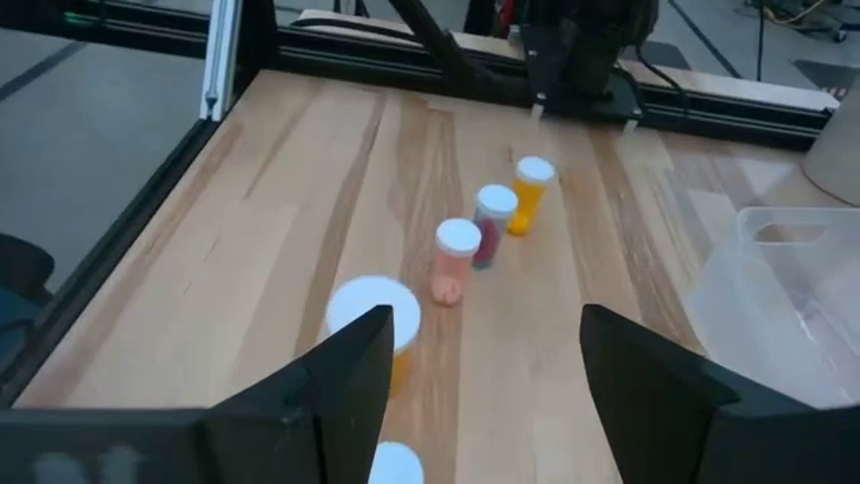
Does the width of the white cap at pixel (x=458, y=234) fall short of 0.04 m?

Yes

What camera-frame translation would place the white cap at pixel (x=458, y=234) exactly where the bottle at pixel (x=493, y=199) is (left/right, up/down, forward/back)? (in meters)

Right 0.025 m, up 0.023 m and forward 0.026 m

